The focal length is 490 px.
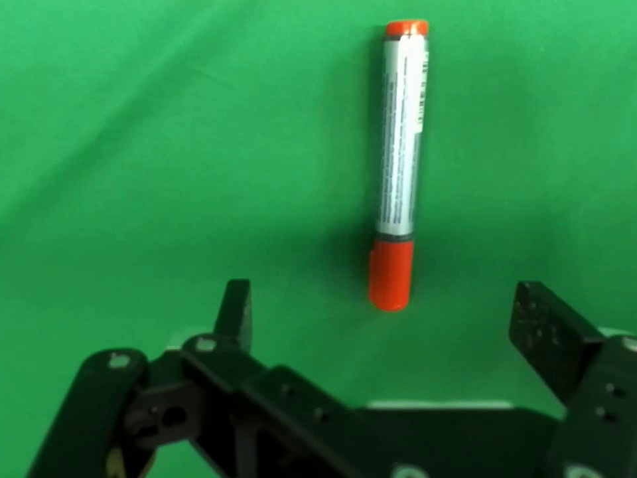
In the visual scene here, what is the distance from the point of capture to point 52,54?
0.209 metres

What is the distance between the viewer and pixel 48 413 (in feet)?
0.862

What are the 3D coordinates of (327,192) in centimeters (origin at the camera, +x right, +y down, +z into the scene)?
(0.4, -2.2, 22.8)

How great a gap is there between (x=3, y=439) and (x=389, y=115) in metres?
0.273

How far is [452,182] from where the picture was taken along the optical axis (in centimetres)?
22.7

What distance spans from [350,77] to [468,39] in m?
0.051

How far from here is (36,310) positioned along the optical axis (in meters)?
0.245

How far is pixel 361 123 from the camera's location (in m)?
0.218

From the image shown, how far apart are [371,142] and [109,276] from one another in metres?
0.144

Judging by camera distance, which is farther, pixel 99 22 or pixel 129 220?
pixel 129 220

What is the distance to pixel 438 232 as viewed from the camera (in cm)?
23.3

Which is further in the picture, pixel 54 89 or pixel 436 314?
pixel 436 314

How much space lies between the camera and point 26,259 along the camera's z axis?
23.6 centimetres

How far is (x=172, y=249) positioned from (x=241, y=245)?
3.4 centimetres

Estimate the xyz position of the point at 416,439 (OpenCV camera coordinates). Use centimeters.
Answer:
(1.7, 3.5, 8.6)

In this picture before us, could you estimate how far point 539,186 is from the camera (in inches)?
8.97

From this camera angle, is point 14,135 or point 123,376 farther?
point 14,135

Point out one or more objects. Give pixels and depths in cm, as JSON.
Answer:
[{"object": "marker", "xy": [399, 139], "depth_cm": 20.7}, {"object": "whitish barrel", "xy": [403, 99], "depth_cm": 20.2}]
